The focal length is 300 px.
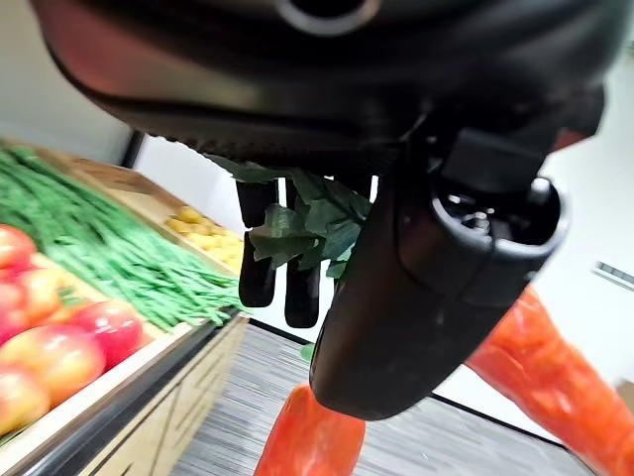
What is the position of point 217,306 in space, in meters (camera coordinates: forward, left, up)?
(0.473, 0.181, -0.091)

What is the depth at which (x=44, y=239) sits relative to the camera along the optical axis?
377mm

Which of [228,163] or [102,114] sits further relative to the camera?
[102,114]

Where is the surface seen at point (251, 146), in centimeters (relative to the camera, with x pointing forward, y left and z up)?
(6.5, 1.8, 2.2)

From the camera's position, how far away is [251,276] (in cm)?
14.2

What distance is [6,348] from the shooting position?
0.713ft

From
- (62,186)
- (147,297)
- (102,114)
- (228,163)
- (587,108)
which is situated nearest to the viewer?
(587,108)

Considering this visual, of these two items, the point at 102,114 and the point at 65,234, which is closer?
the point at 65,234

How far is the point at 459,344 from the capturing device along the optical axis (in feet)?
0.203

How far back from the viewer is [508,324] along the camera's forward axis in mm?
106

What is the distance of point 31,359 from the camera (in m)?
0.215

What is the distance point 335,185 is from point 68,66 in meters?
0.068

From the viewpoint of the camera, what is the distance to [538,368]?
107mm

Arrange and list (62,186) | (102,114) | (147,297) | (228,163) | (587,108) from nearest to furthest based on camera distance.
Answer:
(587,108), (228,163), (147,297), (62,186), (102,114)

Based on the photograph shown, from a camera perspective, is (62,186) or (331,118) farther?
(62,186)

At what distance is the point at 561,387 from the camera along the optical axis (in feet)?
0.354

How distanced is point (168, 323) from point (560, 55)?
0.423 meters

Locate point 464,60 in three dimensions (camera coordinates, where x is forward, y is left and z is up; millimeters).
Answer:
(44, -19, 27)

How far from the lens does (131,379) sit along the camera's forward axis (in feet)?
0.889

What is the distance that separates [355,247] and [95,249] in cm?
48.9

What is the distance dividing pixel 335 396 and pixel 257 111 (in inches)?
2.83

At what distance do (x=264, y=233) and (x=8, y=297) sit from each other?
28.1 cm

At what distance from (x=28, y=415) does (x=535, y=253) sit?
0.957 feet
